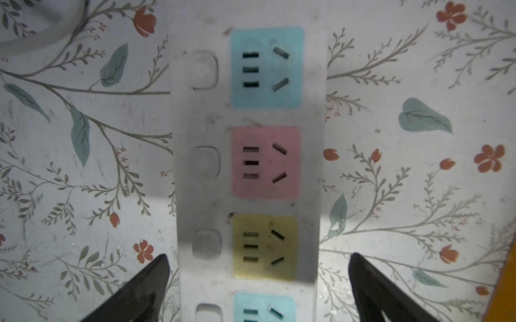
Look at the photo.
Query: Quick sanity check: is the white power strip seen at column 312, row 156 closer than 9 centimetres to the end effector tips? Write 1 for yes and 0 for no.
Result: 1
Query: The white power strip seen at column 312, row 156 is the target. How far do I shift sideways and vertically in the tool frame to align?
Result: right 2.6 centimetres; up 5.1 centimetres
